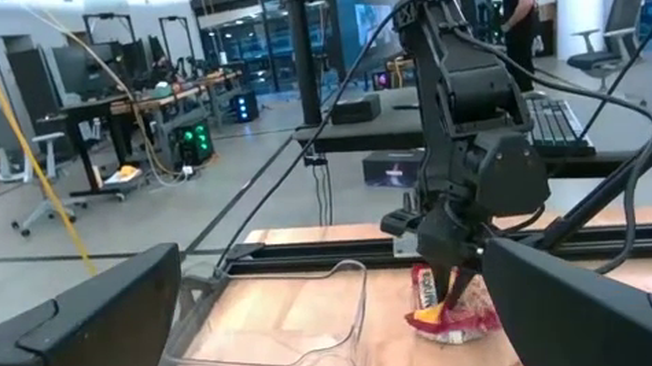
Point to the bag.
(x=456, y=321)
